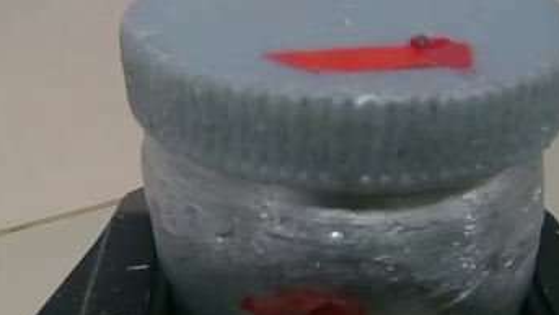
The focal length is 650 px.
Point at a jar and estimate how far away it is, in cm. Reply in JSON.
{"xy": [259, 72], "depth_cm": 5.4}
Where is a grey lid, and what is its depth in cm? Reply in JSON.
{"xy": [411, 133], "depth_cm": 5.1}
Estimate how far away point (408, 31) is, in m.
0.061
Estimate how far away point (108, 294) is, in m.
0.065
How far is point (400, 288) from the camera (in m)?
0.057
